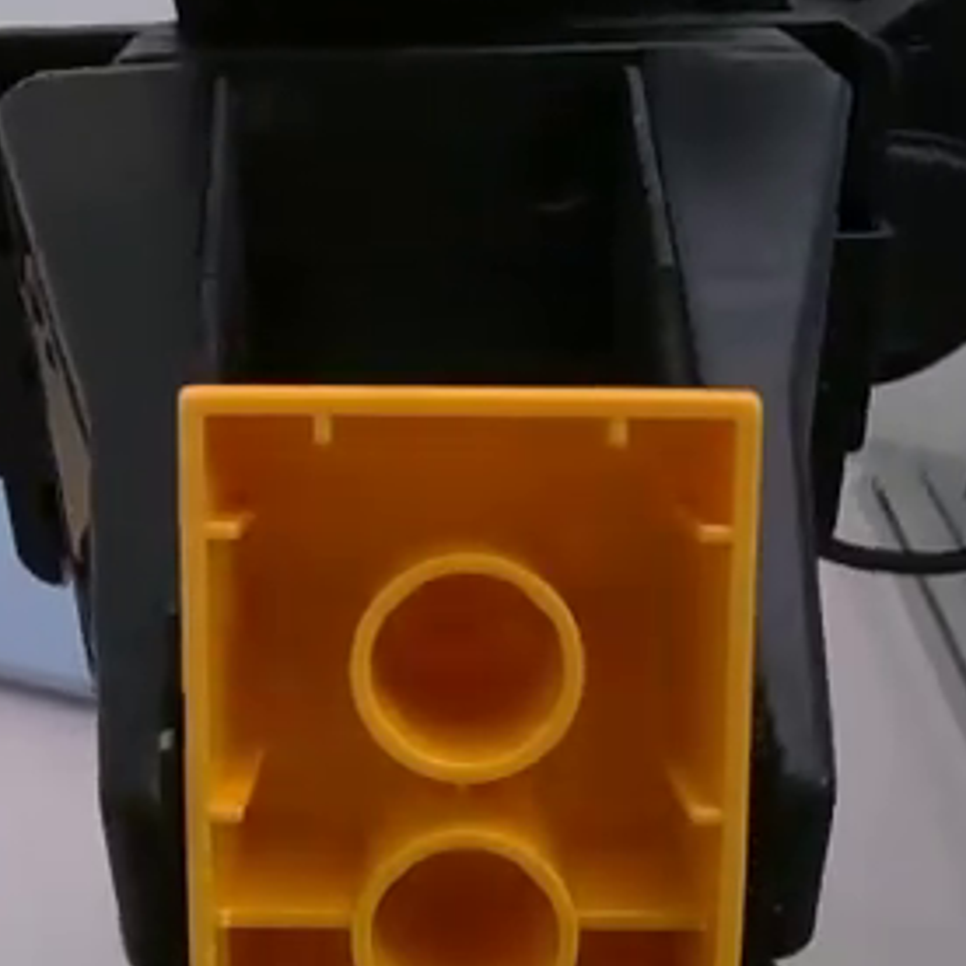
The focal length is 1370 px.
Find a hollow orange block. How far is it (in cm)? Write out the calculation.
Location: (470, 603)
Endpoints: (190, 875), (743, 875)
Size in the image = 743 - 190 = 553 px
Physical size ≈ 3.2 cm
Depth = focal length × physical size / size in the image = 1370 × 3.2 / 553 = 7.9 cm
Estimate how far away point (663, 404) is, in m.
0.078
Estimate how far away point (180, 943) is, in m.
0.082
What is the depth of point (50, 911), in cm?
42.4
